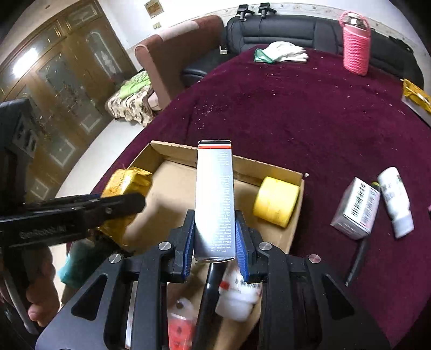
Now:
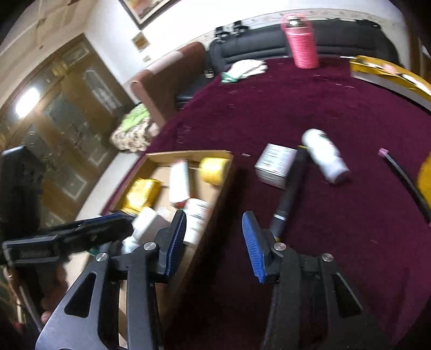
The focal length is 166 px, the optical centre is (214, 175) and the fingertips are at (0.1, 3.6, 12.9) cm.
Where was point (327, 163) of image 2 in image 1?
[400, 218]
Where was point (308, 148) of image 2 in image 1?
[382, 188]
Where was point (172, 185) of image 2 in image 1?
[198, 203]
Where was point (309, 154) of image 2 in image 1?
[383, 197]
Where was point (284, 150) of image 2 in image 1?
[369, 190]
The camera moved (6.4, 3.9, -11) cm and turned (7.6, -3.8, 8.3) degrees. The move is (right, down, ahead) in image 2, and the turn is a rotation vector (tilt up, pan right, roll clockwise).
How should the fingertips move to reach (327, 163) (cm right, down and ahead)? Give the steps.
Same point in image 1: (400, 218)
Lens distortion: too large to triangulate
Depth ~ 17.6 cm
Right of the camera ~ 14.4 cm
Down from the camera ~ -1.6 cm
From the fingertips = (right, down, depth) - fingertips = (14.4, -1.6, 17.6) - (0.1, 3.6, 12.9) = (14.3, -5.2, 4.7) cm
Between the fingers? no
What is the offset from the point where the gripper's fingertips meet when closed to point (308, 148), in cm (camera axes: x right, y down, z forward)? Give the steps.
Same point in image 1: (382, 188)
Lens distortion: too large to triangulate
Depth ~ 21.5 cm
Right of the camera ~ 13.9 cm
Down from the camera ~ -4.0 cm
From the fingertips = (right, down, depth) - fingertips = (13.9, -4.0, 21.5) - (0.1, 3.6, 12.9) = (13.8, -7.6, 8.6) cm
Between the fingers? no
